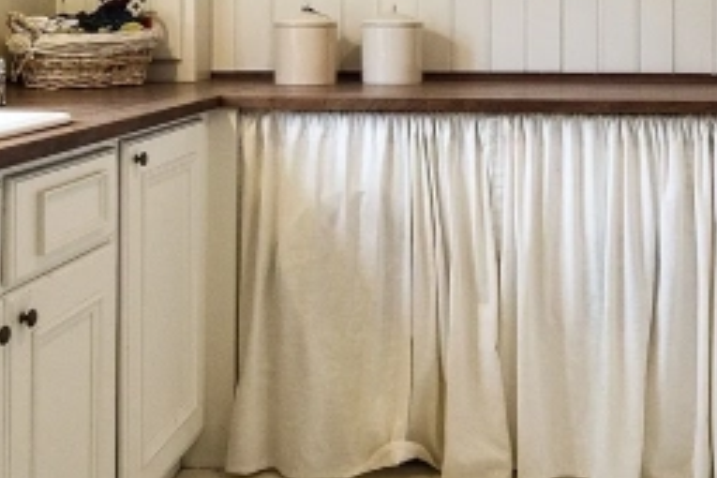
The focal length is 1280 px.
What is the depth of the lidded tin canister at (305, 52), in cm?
312.3
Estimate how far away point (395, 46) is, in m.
3.141
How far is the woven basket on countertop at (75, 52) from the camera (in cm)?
296.5
